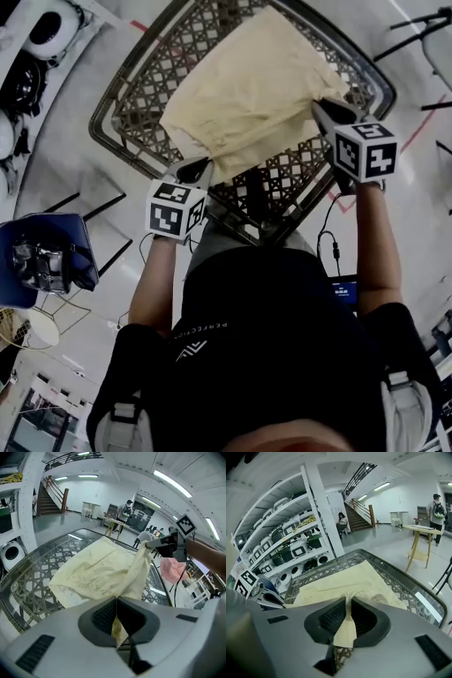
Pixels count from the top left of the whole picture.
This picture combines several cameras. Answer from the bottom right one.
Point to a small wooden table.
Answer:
(417, 530)

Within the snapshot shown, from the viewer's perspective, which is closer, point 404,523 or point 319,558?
point 319,558

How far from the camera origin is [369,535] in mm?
2400

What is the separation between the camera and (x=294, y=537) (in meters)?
1.309

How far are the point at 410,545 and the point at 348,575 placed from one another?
2.269 meters

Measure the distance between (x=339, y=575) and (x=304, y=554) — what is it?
1.024 metres

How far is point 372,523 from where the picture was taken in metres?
3.077

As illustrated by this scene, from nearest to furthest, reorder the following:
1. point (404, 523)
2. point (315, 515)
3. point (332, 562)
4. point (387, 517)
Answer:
point (332, 562) → point (315, 515) → point (404, 523) → point (387, 517)

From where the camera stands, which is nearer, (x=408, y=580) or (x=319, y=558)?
(x=408, y=580)

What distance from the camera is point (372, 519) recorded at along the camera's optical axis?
2907 millimetres

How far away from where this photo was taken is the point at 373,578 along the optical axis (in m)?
0.246

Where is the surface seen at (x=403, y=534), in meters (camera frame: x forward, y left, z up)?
(1.668, -2.375, 1.179)

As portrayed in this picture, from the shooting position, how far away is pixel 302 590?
0.323 m

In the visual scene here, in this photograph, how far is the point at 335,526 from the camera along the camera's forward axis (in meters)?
1.260

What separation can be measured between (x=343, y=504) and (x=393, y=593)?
380.3 cm

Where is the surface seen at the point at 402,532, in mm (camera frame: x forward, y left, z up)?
(1686, -2334, 1252)

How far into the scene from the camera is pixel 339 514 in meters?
2.612

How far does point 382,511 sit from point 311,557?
459.4 cm
